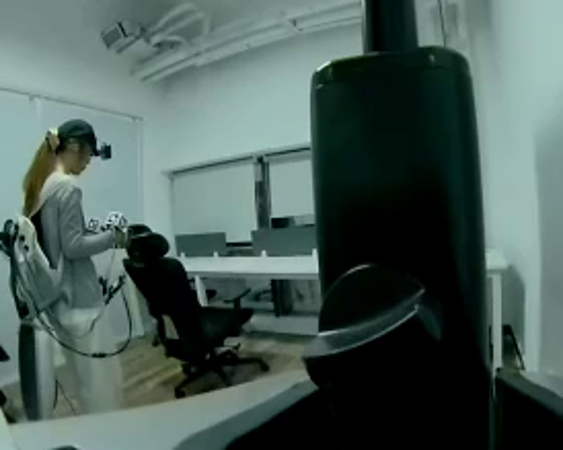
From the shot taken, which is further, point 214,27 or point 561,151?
point 214,27

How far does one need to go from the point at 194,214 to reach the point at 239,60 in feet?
5.761

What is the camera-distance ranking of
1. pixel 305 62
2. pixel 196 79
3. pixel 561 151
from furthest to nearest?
pixel 196 79 → pixel 305 62 → pixel 561 151

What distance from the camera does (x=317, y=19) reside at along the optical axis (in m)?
2.455

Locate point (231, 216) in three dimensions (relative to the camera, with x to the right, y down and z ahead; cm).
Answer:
(-53.3, -8.5, 346.8)

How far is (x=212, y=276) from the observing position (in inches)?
103.56

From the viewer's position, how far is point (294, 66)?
2.873m

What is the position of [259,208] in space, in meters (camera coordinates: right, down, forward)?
(-0.218, -0.163, 3.250)

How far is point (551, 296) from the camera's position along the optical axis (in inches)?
35.19

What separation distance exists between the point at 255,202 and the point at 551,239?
2732mm

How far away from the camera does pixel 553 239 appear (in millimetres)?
850

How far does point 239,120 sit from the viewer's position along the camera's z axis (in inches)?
128.44

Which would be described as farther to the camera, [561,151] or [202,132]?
[202,132]

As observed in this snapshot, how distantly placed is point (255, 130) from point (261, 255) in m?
1.223

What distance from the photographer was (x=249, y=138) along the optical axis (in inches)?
125.80

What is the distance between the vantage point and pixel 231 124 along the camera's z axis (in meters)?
3.324

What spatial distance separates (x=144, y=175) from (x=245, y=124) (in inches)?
55.45

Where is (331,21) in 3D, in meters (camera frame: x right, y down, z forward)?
(0.322, -1.773, 2.432)

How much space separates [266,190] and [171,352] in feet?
5.701

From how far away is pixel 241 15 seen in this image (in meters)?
3.155

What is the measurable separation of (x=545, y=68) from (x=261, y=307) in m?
3.240

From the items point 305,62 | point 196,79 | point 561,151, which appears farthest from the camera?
point 196,79
